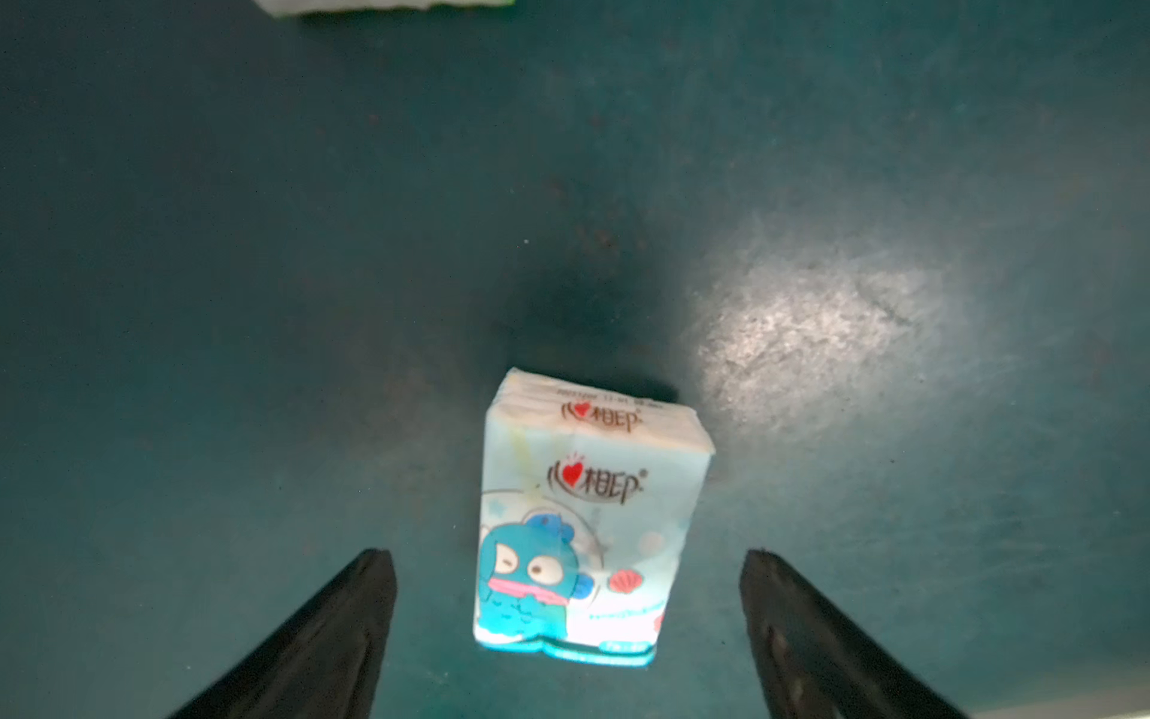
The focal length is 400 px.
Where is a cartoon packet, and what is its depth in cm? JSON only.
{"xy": [596, 460], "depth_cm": 9.1}
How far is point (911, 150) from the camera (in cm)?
8.8
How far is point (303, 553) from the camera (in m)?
0.141
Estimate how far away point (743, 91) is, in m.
0.087
